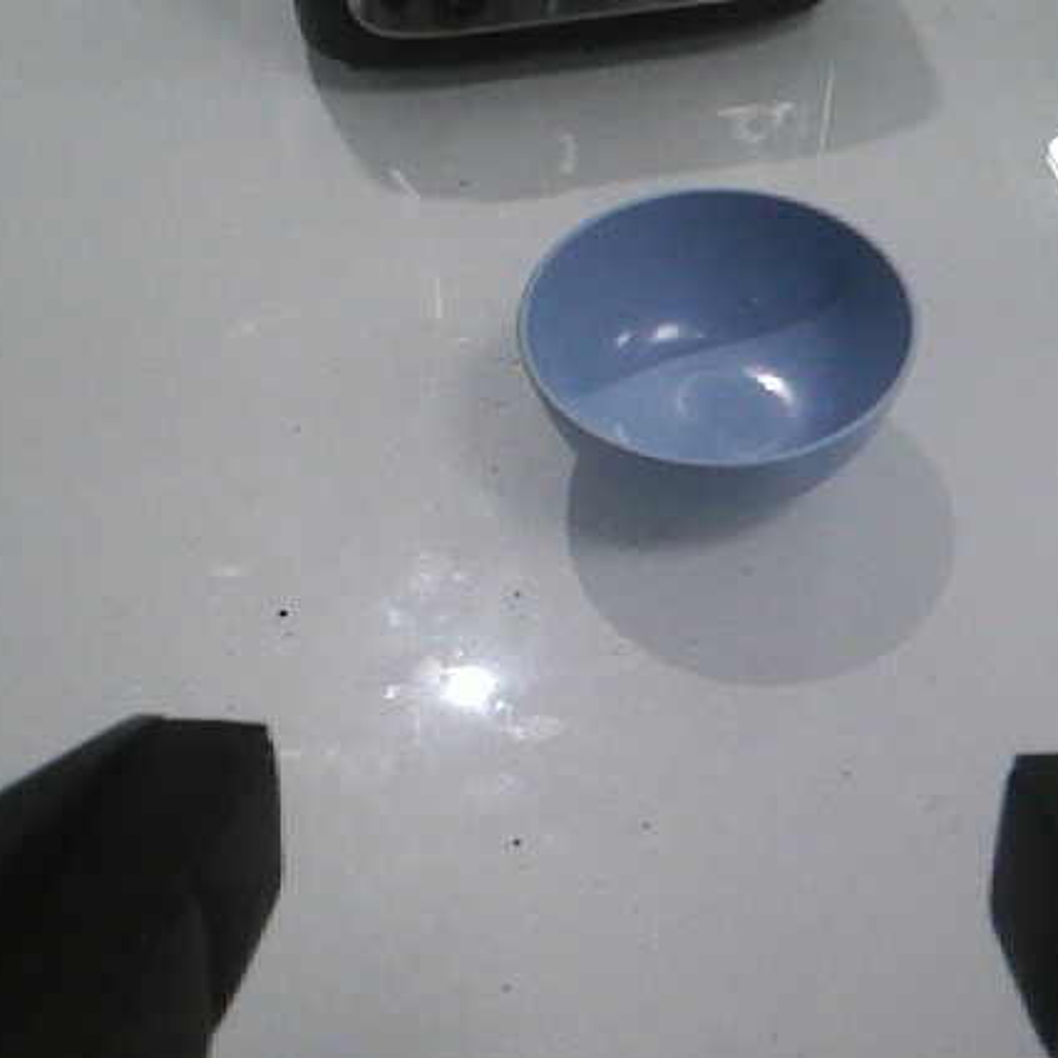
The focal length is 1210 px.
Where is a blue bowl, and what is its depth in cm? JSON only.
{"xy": [716, 336], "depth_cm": 47.2}
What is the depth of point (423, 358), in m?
0.483
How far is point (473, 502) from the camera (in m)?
0.438
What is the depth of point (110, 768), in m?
0.096
